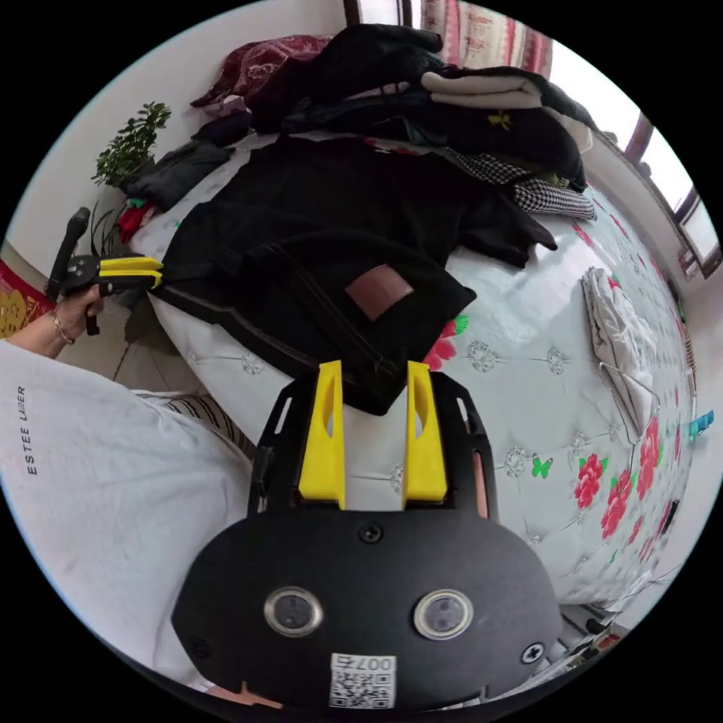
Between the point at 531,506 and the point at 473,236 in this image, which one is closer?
the point at 531,506

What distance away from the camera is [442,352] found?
228 millimetres

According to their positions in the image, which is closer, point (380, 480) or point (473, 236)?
point (380, 480)

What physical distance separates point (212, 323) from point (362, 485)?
10.81 inches

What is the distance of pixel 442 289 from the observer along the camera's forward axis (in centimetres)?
20.6

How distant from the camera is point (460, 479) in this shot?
61 mm

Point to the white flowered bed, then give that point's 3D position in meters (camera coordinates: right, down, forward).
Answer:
(527,361), at (0.212, -0.011, 0.223)

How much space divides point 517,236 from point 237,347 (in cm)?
43.7

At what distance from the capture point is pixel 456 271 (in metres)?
0.255

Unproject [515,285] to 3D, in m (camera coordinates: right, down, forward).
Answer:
(0.226, -0.124, 0.250)

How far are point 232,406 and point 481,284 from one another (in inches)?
14.01

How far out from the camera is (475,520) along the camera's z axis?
4.4 centimetres

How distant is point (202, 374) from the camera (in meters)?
0.234

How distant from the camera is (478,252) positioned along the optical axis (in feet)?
0.864

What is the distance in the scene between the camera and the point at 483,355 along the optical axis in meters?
0.226

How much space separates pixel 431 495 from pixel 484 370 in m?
0.207

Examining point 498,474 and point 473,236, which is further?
point 473,236

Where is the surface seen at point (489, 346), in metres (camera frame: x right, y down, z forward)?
(0.153, -0.029, 0.229)
